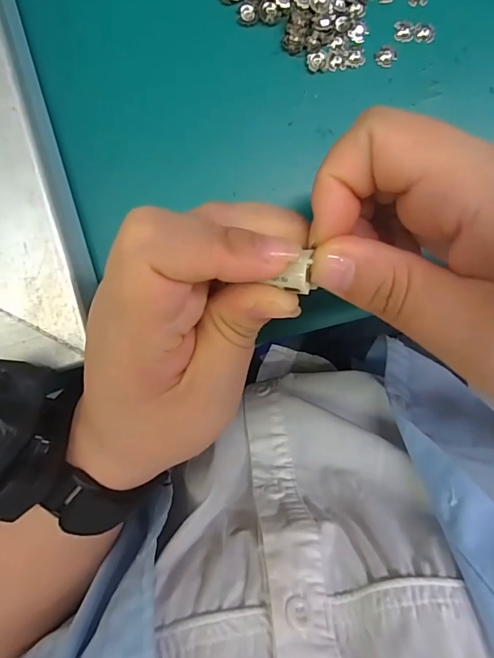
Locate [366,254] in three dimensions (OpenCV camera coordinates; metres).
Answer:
(0.035, -0.022, 0.118)

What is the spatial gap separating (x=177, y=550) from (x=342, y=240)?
16.3 centimetres

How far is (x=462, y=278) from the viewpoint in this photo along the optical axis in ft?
0.367

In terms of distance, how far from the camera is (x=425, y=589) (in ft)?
0.548

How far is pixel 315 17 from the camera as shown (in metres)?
0.180

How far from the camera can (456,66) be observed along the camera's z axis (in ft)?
0.613

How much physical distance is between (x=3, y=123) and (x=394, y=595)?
0.240 m

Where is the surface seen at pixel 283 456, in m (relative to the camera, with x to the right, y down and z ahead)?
(0.023, 0.076, 0.262)

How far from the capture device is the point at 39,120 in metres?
0.177

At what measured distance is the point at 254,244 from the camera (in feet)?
0.371

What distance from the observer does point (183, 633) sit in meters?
0.168

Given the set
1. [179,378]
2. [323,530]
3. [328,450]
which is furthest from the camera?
[328,450]

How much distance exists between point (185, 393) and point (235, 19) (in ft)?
0.579

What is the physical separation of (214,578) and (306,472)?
8.3 centimetres

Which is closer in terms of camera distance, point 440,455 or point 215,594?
point 215,594

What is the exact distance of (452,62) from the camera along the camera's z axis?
18.6cm

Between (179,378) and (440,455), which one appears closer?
(179,378)

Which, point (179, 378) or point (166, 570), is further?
point (166, 570)

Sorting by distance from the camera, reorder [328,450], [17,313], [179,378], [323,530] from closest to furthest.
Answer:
[179,378] < [17,313] < [323,530] < [328,450]

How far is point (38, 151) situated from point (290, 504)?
205 mm

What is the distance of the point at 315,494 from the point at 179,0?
0.868 feet

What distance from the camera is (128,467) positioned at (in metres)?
0.164

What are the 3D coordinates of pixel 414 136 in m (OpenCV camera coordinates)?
(0.045, -0.051, 0.103)
